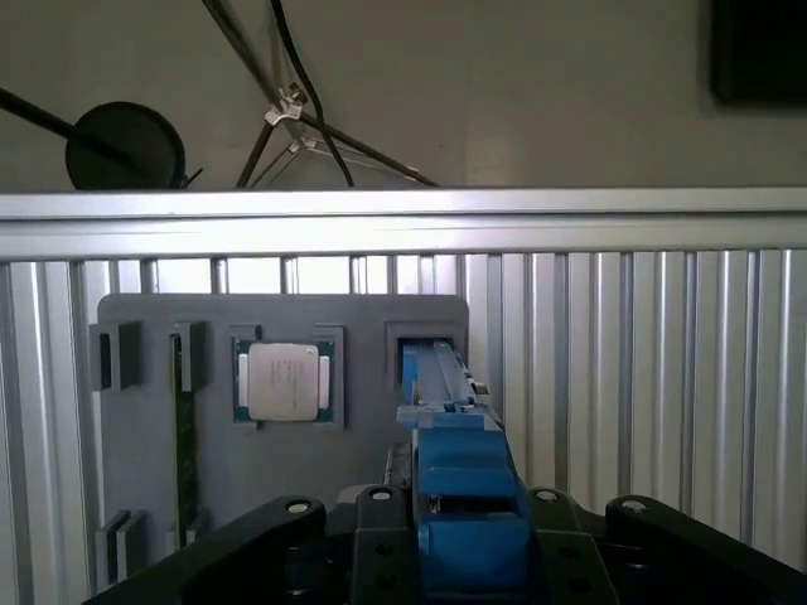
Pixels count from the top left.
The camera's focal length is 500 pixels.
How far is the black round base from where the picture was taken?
39.2 inches
